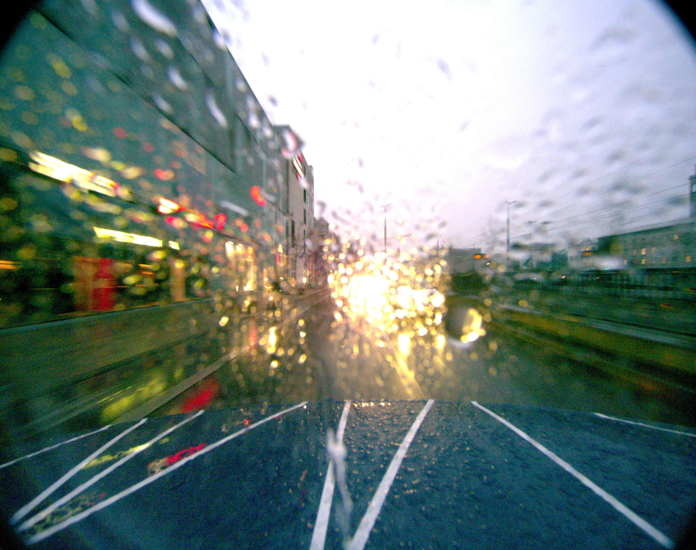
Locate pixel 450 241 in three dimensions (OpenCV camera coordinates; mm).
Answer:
(12665, -4503, 30692)

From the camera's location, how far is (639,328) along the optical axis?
860 cm

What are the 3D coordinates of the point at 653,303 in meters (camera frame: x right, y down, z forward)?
(11.99, 1.01, 9.63)

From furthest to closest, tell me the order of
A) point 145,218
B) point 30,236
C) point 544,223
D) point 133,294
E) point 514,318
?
point 30,236 > point 544,223 > point 145,218 > point 133,294 > point 514,318

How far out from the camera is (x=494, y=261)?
67.6ft

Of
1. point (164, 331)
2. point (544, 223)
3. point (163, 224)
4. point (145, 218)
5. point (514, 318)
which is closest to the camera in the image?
point (514, 318)

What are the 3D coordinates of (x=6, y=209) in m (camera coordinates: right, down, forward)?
(-4.76, -0.95, 3.39)

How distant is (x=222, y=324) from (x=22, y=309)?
9.78 m

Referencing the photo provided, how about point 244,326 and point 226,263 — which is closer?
point 244,326

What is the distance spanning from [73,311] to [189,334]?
846 centimetres

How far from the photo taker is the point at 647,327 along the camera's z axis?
27.3 feet

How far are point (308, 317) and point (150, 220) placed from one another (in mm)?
8381

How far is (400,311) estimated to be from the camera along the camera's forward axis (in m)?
9.39

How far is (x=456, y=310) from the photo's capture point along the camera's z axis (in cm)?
948

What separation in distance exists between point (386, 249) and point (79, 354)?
43704 millimetres

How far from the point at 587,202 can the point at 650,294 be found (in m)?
5.06

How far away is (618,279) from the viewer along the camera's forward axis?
10727 millimetres

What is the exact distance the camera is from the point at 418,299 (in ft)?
30.4

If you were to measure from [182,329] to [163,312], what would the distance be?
14.2 ft

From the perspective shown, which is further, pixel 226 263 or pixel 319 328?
pixel 226 263

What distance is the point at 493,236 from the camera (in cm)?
2056

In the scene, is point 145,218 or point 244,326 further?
point 145,218

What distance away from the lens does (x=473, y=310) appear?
8.78 m
